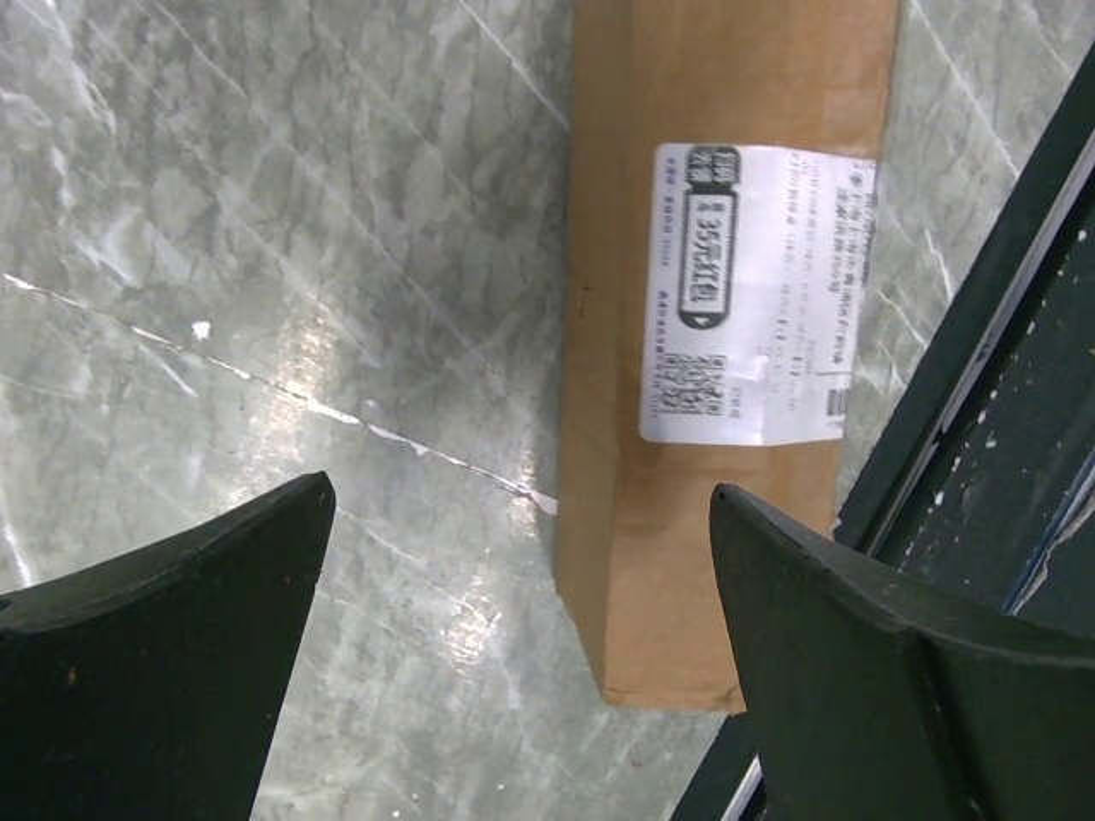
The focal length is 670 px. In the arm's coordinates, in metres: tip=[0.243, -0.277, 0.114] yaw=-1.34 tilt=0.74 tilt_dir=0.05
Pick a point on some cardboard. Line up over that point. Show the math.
Cardboard: at (746, 72)
Spot straight below the gripper: (487, 419)
Error right in the image ≈ 0.058 m
Error up in the image ≈ 0.098 m
Image right, in the arm's axes = (cos(yaw), sin(yaw)) = (cos(-1.34), sin(-1.34)) = (0.229, -0.973)
Image up, in the arm's axes = (-sin(yaw), cos(yaw)) = (0.973, 0.229)
Move = error right * image right + error up * image up = 0.058 * (0.229, -0.973) + 0.098 * (0.973, 0.229) = (0.109, -0.034) m
Target = tip + move = (0.243, -0.277) + (0.109, -0.034) = (0.352, -0.311) m
Distance to move = sqrt(0.109^2 + (-0.034)^2) = 0.114 m
Already lined up (within 0.02 m)? 0.114 >= 0.02, so no
